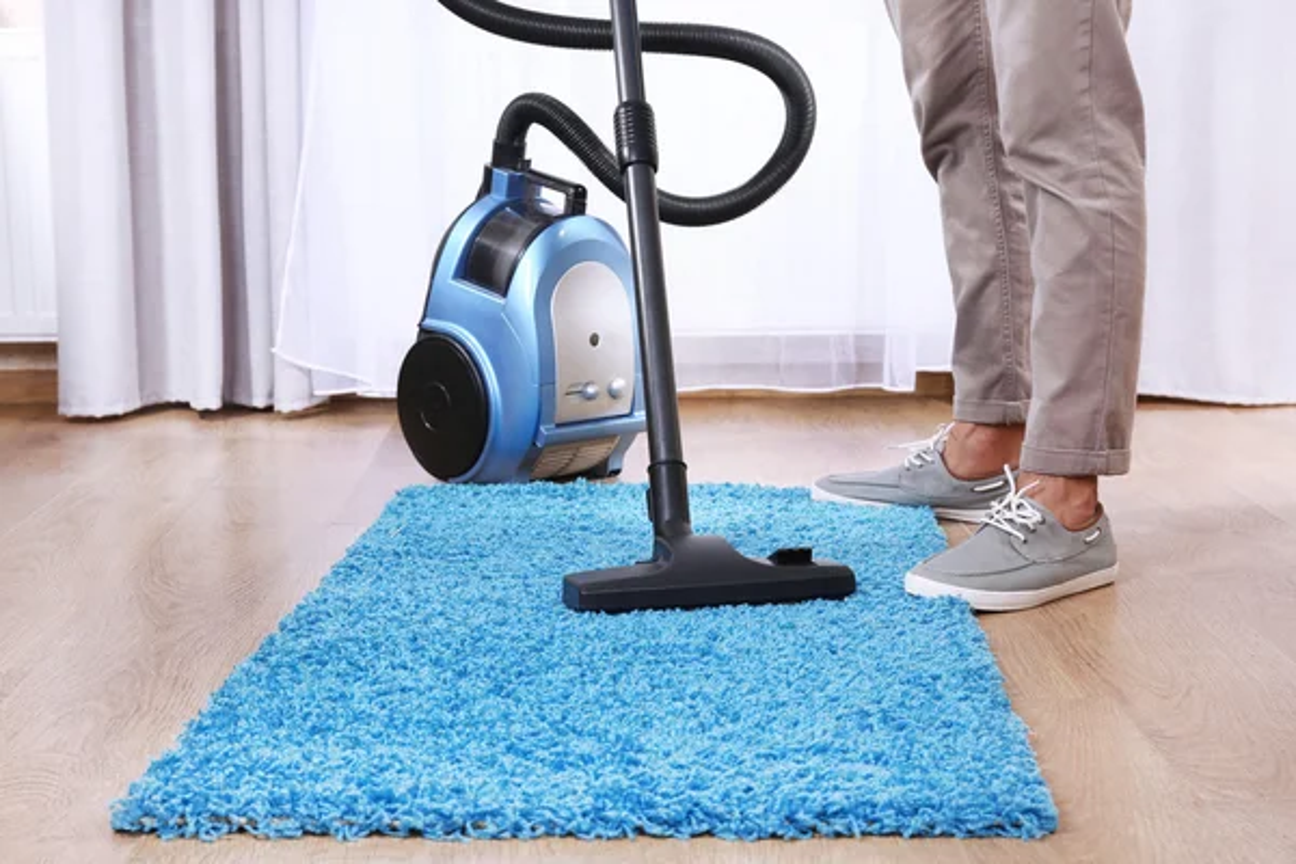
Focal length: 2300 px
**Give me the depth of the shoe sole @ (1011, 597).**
Estimated at 214.4 cm.

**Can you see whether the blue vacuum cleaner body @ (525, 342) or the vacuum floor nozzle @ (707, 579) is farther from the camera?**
Looks like the blue vacuum cleaner body.

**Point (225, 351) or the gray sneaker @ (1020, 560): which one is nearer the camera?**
That's the gray sneaker @ (1020, 560).

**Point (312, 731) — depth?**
177.7 cm or so.

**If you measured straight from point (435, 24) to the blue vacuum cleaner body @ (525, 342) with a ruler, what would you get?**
roughly 86.9 cm

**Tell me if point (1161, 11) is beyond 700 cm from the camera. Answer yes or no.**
No

